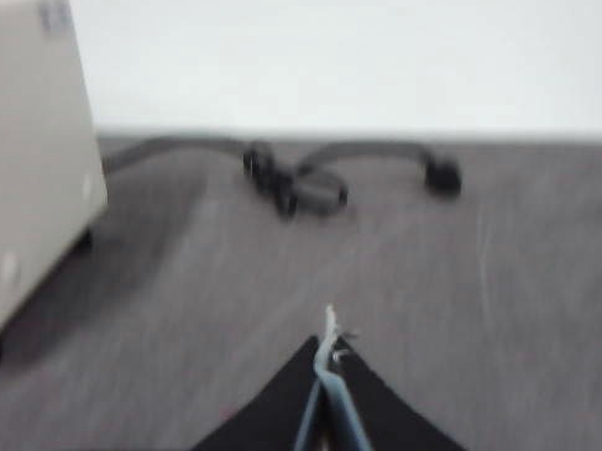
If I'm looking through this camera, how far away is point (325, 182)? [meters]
about 0.588 meters
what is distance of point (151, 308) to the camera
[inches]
about 15.4 inches
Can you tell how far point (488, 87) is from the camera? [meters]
about 0.711 meters
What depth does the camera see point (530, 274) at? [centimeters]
about 42.0 centimeters
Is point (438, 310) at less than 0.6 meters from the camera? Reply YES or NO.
YES
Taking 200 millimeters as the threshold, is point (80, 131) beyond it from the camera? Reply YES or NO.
YES
